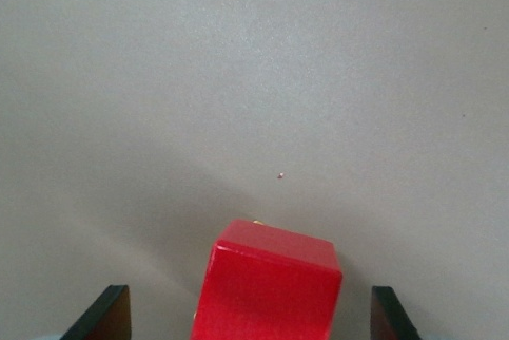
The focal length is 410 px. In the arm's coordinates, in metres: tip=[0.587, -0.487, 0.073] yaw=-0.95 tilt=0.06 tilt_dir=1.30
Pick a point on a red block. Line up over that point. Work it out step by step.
Red block: pixel (265, 319)
Going straight down, the gripper lands at: (251, 295)
Error right in the picture ≈ 0.006 m
Error up in the picture ≈ -0.008 m
Picture right, in the arm's axes = (cos(yaw), sin(yaw)) = (cos(-0.95), sin(-0.95)) = (0.582, -0.813)
Picture up, in the arm's axes = (-sin(yaw), cos(yaw)) = (0.813, 0.582)
Move = error right · picture right + error up · picture up = 0.006 · (0.582, -0.813) + (-0.008) · (0.813, 0.582) = (-0.003, -0.010) m
Target = tip + move = (0.587, -0.487) + (-0.003, -0.010) = (0.584, -0.497) m
Distance to move = √((-0.003)² + (-0.010)²) = 0.010 m
Lined up before the move (within 0.02 m)? 0.010 < 0.02, so yes
